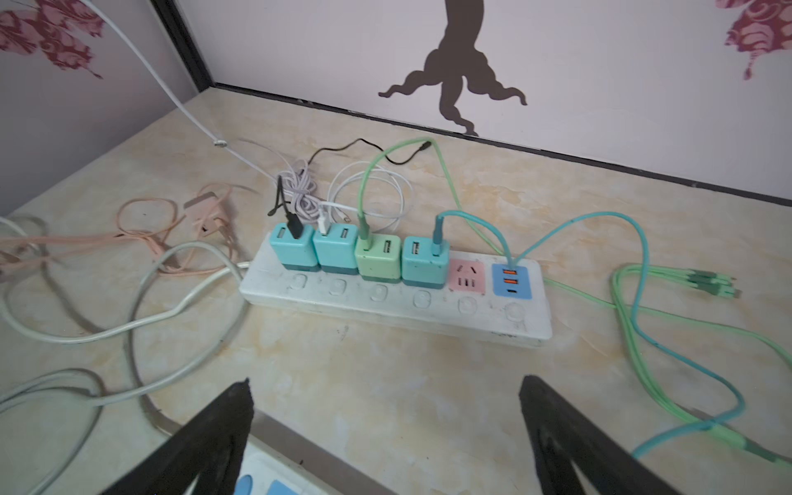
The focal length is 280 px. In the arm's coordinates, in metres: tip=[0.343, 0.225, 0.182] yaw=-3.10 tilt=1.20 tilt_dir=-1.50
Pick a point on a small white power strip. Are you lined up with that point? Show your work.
Small white power strip: pixel (466, 313)
Where the gripper would land, going straight down: (397, 454)
Gap right in the picture ≈ 0.067 m
Gap up in the picture ≈ 0.093 m
Picture right, in the arm's axes = (cos(yaw), sin(yaw)) = (cos(-3.10), sin(-3.10)) = (-0.999, -0.042)
Picture up, in the arm's axes = (-sin(yaw), cos(yaw)) = (0.042, -0.999)
Move = gap right × picture right + gap up × picture up = 0.067 × (-0.999, -0.042) + 0.093 × (0.042, -0.999) = (-0.063, -0.096) m
New position = tip + move = (0.343, 0.225) + (-0.063, -0.096) = (0.280, 0.129) m
Length of the move = √((-0.063)² + (-0.096)²) = 0.115 m
Lined up (within 0.02 m)? 0.115 ≥ 0.02, so no
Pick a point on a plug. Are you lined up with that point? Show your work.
Plug: pixel (425, 267)
Where the gripper would land, going straight down: (397, 454)
Gap right in the picture ≈ 0.031 m
Gap up in the picture ≈ 0.117 m
Picture right, in the arm's axes = (cos(yaw), sin(yaw)) = (cos(-3.10), sin(-3.10)) = (-0.999, -0.042)
Picture up, in the arm's axes = (-sin(yaw), cos(yaw)) = (0.042, -0.999)
Move = gap right × picture right + gap up × picture up = 0.031 × (-0.999, -0.042) + 0.117 × (0.042, -0.999) = (-0.026, -0.118) m
New position = tip + move = (0.343, 0.225) + (-0.026, -0.118) = (0.317, 0.107) m
Length of the move = √((-0.026)² + (-0.118)²) = 0.121 m
Lined up (within 0.02 m)? 0.121 ≥ 0.02, so no
